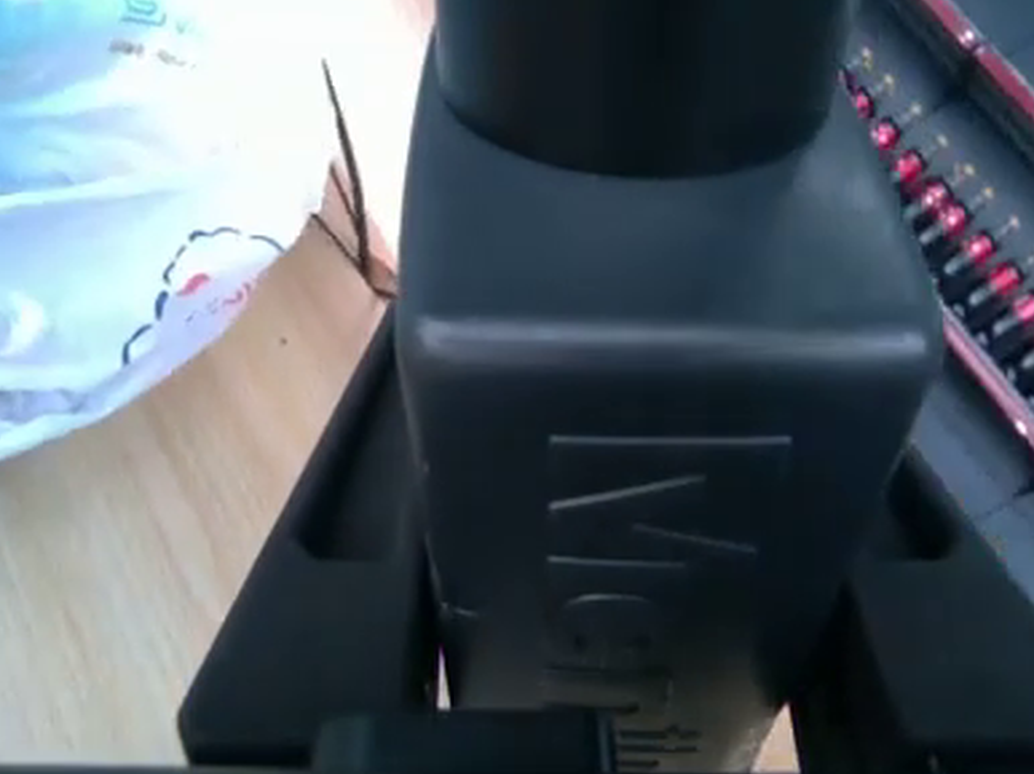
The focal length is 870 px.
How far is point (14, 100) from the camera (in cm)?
24.7
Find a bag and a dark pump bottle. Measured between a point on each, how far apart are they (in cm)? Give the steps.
Bag: pixel (4, 153), depth: about 24.5 cm
Dark pump bottle: pixel (671, 290), depth: about 5.6 cm
Offset in the image plane: about 16.7 cm
Depth offset = 24.5 - 5.6 = 18.9 cm
Total distance = sqrt(offset in the image plane^2 + depth offset^2) = sqrt(16.7^2 + 18.9^2) = 25.2 cm
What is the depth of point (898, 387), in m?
0.055
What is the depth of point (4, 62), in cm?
23.9
